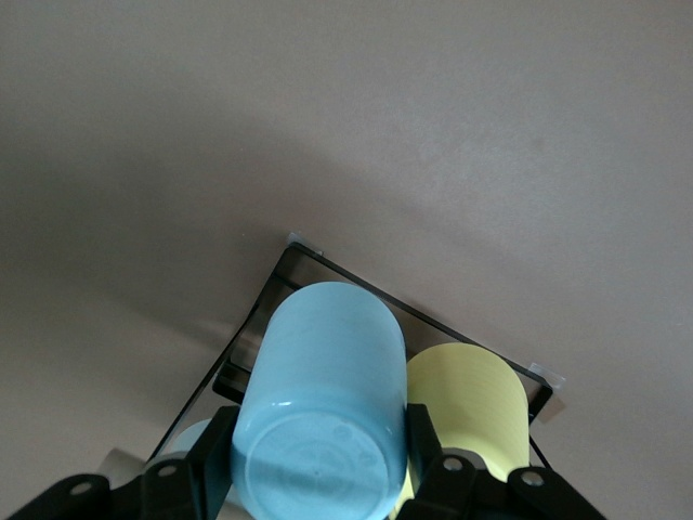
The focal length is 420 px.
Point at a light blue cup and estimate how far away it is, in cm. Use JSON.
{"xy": [321, 444], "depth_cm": 12.9}
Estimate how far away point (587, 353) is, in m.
0.324
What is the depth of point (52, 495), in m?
0.101
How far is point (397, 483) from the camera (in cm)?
13.2
